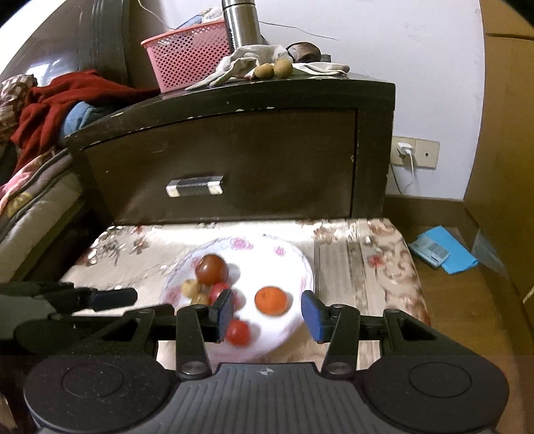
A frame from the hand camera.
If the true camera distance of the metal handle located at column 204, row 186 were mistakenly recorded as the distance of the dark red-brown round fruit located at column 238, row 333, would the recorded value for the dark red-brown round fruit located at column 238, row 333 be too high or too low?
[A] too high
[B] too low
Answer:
[A]
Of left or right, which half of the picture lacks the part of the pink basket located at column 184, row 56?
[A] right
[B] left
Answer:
[A]
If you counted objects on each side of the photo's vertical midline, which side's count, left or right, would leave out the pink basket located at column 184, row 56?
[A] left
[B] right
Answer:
[B]
